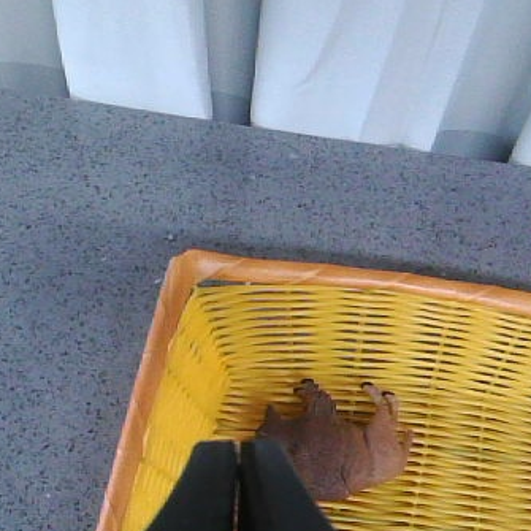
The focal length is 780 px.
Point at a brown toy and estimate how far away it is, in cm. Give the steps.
Pixel: (343, 457)
Edge pixels: (300, 386), (384, 481)
Span in pixels = sqrt((384 - 300)**2 + (481 - 386)**2) = 127 px
Real span ~ 6.5 cm
Depth = focal length * real span / span in pixels = 780 * 6.5 / 127 = 39.9 cm
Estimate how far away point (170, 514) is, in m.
0.089
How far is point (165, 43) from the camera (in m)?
0.487
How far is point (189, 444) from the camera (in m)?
0.407
